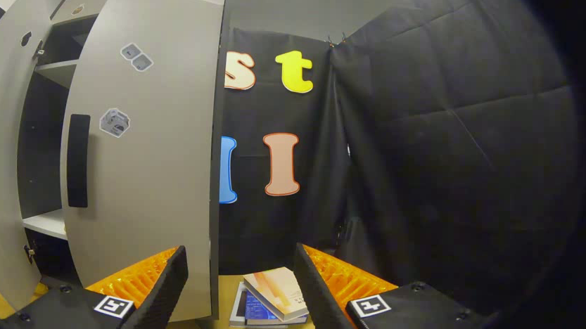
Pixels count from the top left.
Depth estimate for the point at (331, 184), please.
109.3 cm.
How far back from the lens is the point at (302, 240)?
106.9 cm.
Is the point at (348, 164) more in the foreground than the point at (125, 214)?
No.
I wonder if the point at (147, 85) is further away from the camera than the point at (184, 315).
No.
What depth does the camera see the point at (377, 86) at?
85.8 cm.
